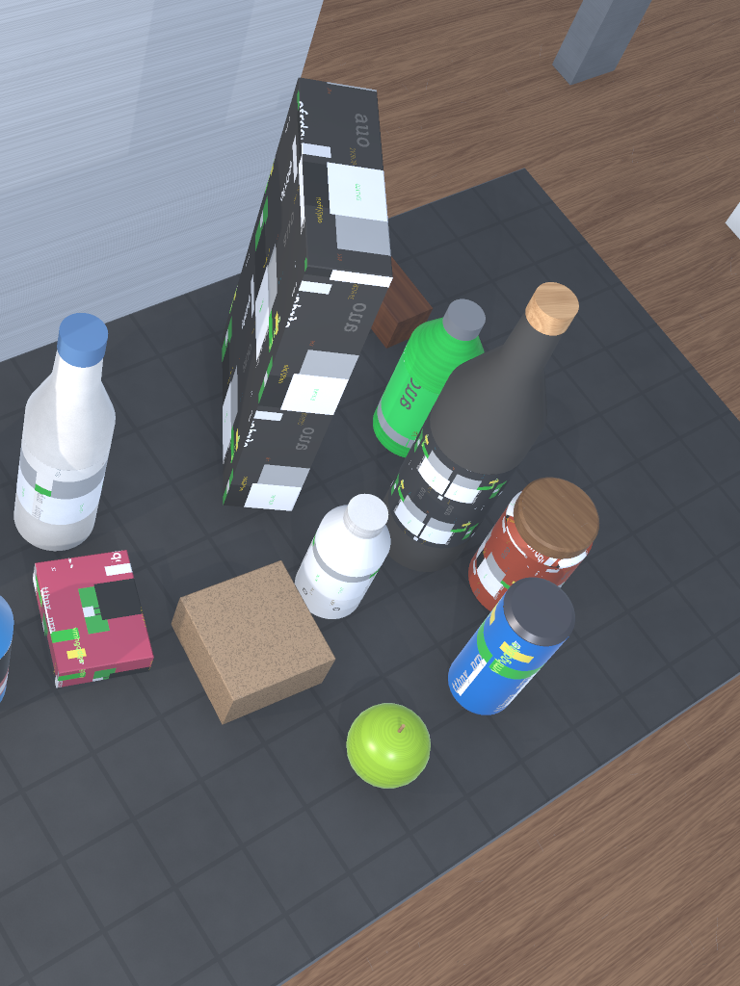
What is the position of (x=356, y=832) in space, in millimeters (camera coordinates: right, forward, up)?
(-10, 1001, -241)

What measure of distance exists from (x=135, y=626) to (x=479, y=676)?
25.1cm

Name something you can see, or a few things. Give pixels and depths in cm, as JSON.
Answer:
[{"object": "jar", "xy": [535, 539], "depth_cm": 103.2}]

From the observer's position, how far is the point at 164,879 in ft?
3.112

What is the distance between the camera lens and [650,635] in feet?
3.788

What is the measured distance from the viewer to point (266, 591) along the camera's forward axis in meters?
1.030

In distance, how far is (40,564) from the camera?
3.327 feet

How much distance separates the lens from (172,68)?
1.521m

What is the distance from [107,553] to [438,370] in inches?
11.29

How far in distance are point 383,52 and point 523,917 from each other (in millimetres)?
1729

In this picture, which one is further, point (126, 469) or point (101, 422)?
point (126, 469)

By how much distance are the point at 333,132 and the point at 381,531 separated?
0.278m

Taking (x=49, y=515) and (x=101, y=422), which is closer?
(x=101, y=422)

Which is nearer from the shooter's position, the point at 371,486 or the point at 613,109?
the point at 371,486

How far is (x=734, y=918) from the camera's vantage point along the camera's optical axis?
6.810ft

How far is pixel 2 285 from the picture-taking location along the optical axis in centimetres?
165.8

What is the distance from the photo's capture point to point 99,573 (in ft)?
3.355

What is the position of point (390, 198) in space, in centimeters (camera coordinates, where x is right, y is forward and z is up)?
(3.9, 264.6, 55.1)
